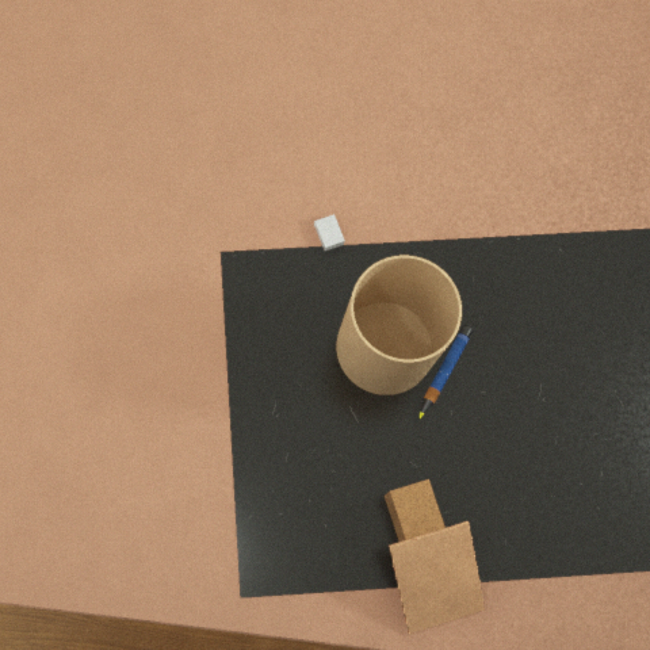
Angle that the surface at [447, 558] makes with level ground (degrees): 34 deg
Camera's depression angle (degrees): 74 deg
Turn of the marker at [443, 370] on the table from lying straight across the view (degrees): 61 deg
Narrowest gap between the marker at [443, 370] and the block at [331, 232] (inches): 6.4 inches
